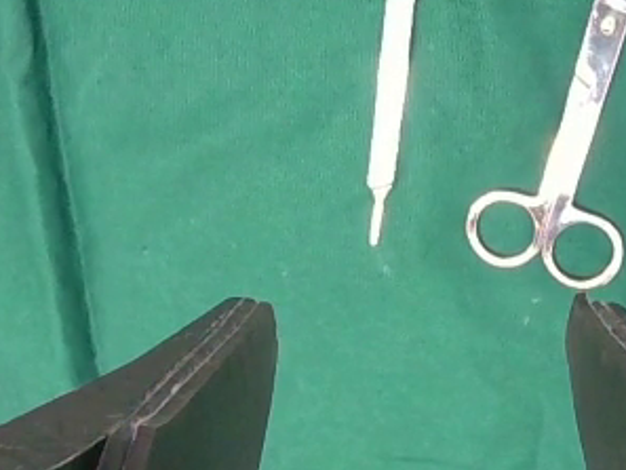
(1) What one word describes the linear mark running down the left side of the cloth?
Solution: Crease
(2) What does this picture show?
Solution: Two shiny metal instruments, one of them a pair of scissors, lie on a green cloth beyond the dark fingers of a gripper.
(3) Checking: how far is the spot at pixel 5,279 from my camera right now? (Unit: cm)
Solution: 35.8 cm.
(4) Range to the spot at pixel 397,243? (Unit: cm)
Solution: 28.9 cm.
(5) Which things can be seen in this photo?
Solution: A pair of scissors, a slim metal tool with a narrow tip, a green cloth and two dark gripper fingers are in view.
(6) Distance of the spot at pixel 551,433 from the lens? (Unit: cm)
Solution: 30.2 cm.
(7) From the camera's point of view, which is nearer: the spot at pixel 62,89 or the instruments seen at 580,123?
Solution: The instruments seen at 580,123.
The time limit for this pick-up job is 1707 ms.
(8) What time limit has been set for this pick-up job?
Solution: The time limit is 1707 ms.
